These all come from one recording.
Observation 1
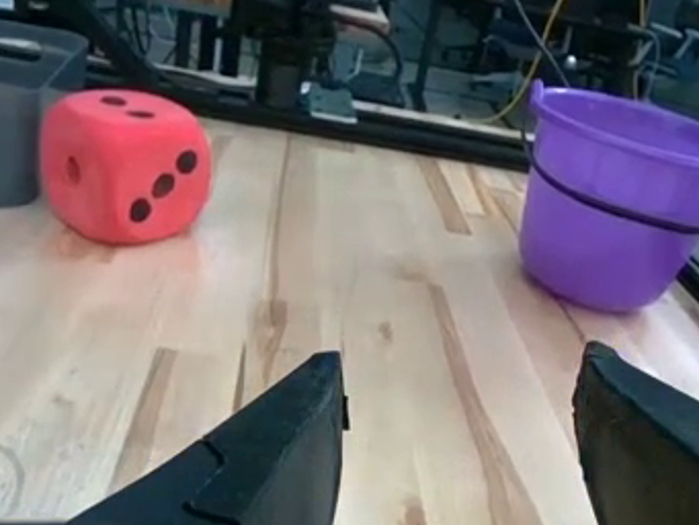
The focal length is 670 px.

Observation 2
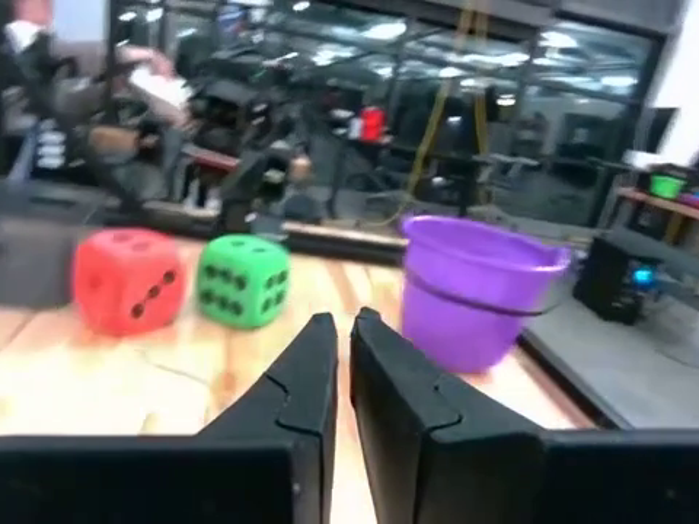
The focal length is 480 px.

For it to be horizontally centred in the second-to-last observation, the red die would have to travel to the right.
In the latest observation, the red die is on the left.
